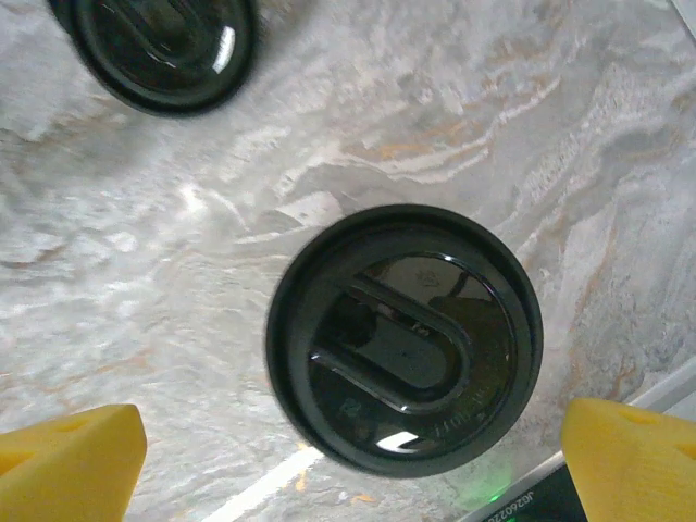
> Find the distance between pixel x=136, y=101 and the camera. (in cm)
Pixel x=136, y=101 lies at roughly 21.0 cm from the camera.
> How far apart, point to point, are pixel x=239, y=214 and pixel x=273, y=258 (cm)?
As the crow flies, pixel x=239, y=214 to pixel x=273, y=258 is 3.1 cm.
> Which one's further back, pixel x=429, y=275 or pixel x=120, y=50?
Between pixel x=429, y=275 and pixel x=120, y=50, the greater distance from the camera belongs to pixel x=120, y=50.
